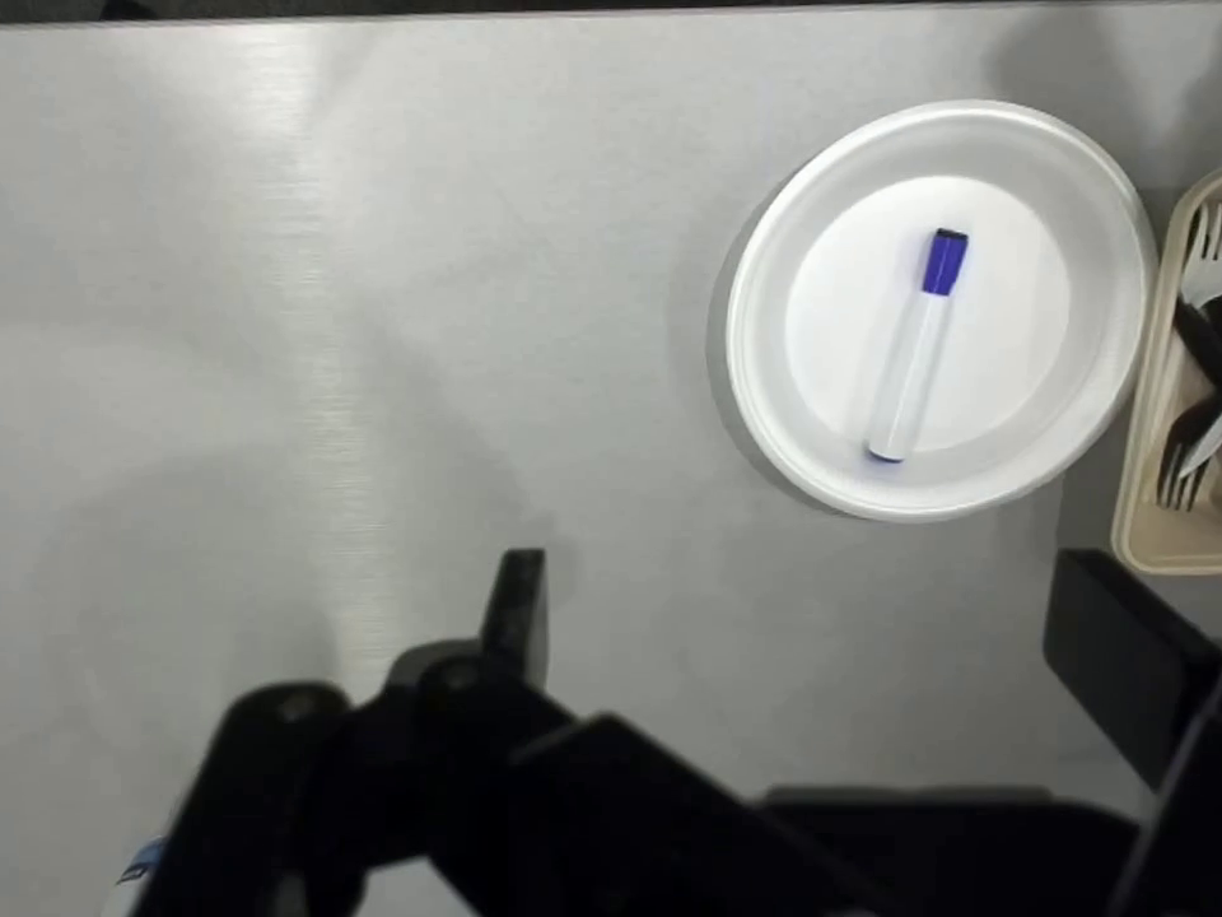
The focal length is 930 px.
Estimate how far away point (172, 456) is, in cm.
54.9
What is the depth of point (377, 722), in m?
0.114
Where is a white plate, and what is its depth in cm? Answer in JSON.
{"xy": [1006, 343], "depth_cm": 51.9}
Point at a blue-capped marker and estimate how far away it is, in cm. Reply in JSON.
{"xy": [910, 362], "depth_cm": 51.8}
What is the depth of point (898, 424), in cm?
53.1
